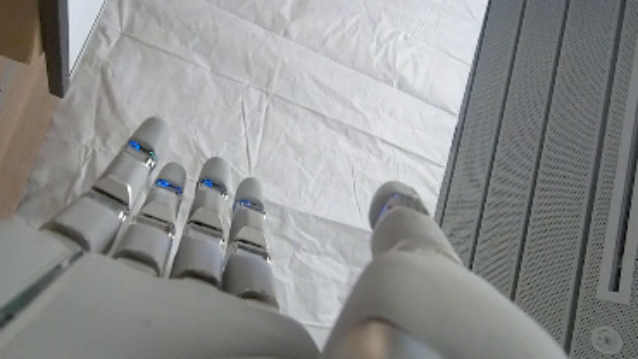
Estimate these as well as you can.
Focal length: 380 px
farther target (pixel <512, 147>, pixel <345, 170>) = pixel <512, 147>
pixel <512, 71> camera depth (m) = 1.93
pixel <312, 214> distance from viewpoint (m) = 0.81
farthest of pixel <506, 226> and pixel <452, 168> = pixel <452, 168>
